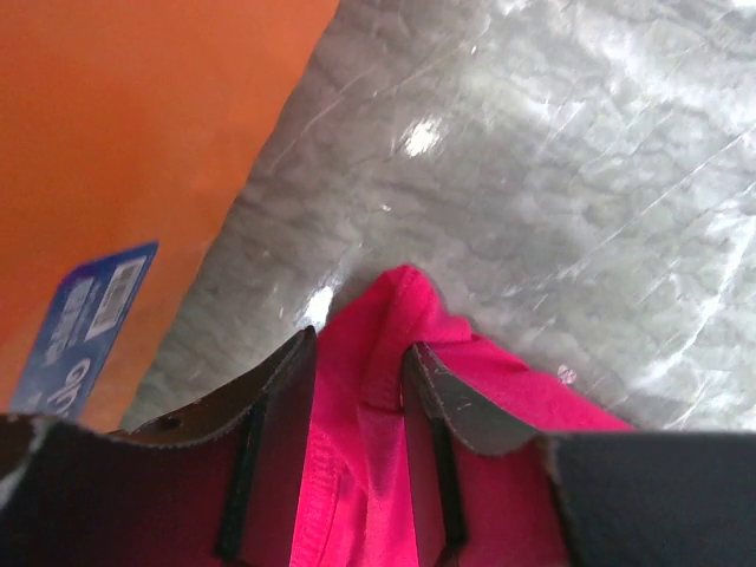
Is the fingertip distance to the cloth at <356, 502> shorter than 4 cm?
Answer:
no
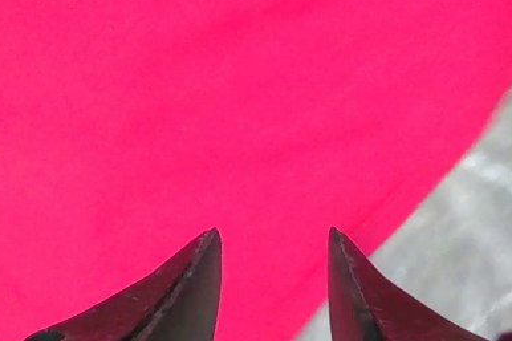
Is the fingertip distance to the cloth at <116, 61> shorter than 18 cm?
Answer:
yes
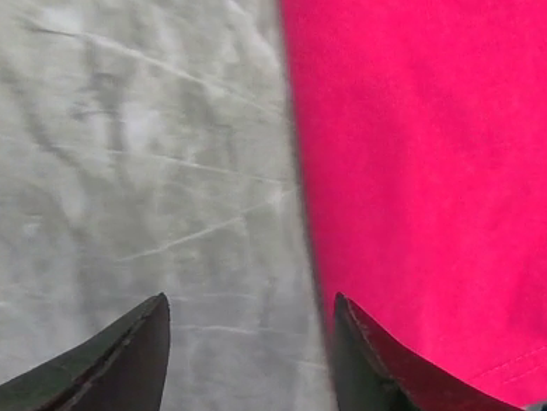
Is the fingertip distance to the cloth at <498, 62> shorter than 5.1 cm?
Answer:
no
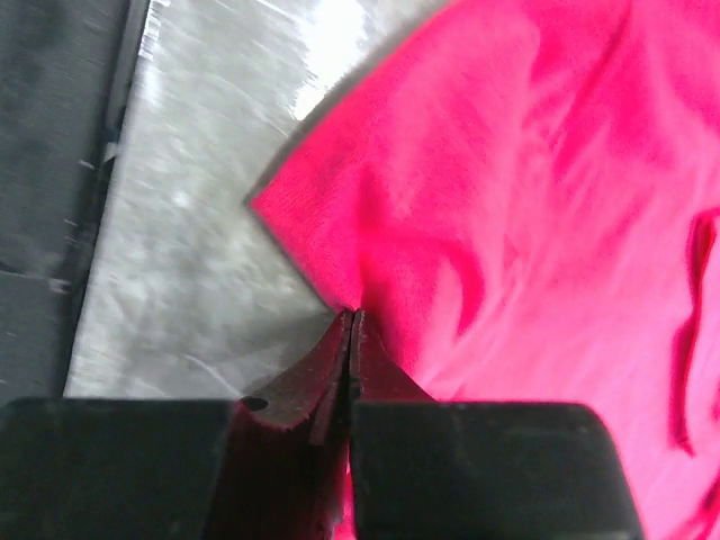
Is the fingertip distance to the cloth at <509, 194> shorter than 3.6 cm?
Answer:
no
